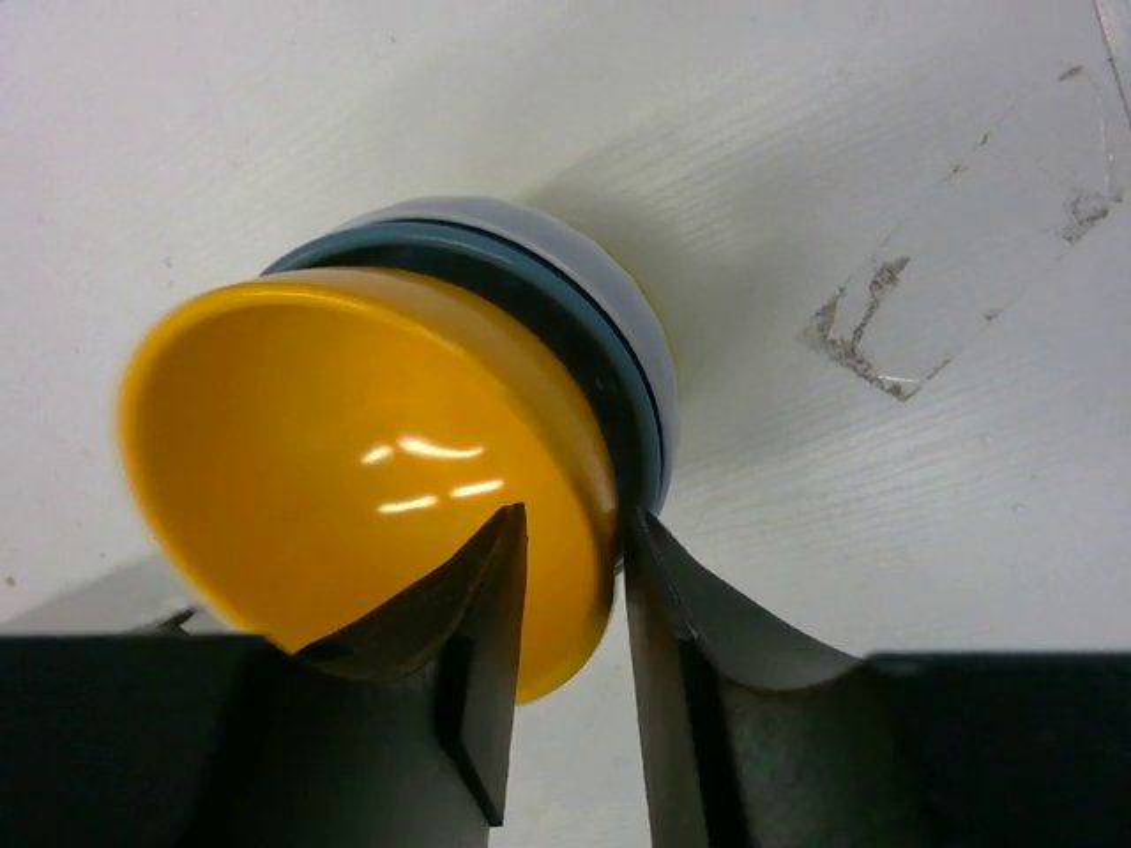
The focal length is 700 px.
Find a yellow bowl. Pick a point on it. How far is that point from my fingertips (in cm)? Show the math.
Where the fingertips would meet: pixel (573, 518), depth ≈ 14.9 cm
Yellow bowl: pixel (327, 424), depth ≈ 18.2 cm
Forward = object depth - fingertip depth = 18.2 - 14.9 = 3.3 cm
Right of the fingertips ≈ -6.5 cm
Down from the fingertips ≈ -2.1 cm
Distance = √(forward² + right² + down²) = √(3.3² + (-6.5)² + (-2.1)²) = 7.6 cm
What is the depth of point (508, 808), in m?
0.34
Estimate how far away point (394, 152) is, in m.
0.25
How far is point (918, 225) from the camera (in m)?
0.22
